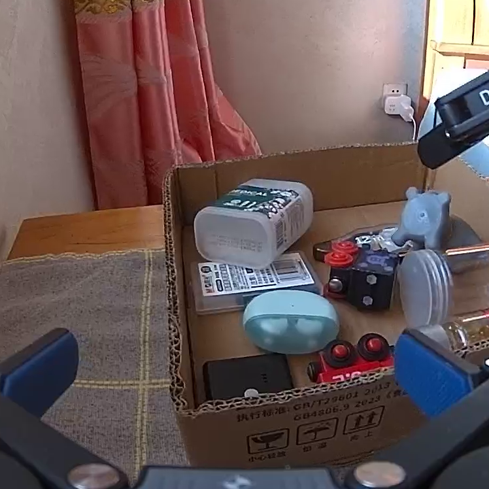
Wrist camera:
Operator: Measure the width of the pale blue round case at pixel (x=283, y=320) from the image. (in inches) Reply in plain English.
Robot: Width-wise, the pale blue round case at pixel (x=283, y=320) comes in at 2.3in.
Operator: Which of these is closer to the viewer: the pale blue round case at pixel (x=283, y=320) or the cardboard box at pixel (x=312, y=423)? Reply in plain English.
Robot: Of the pale blue round case at pixel (x=283, y=320) and the cardboard box at pixel (x=312, y=423), the one in front from the camera's view is the cardboard box.
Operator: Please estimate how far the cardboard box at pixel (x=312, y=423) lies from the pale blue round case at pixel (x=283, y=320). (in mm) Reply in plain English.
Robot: A string stretched from the cardboard box at pixel (x=312, y=423) to the pale blue round case at pixel (x=283, y=320) would measure 83mm.
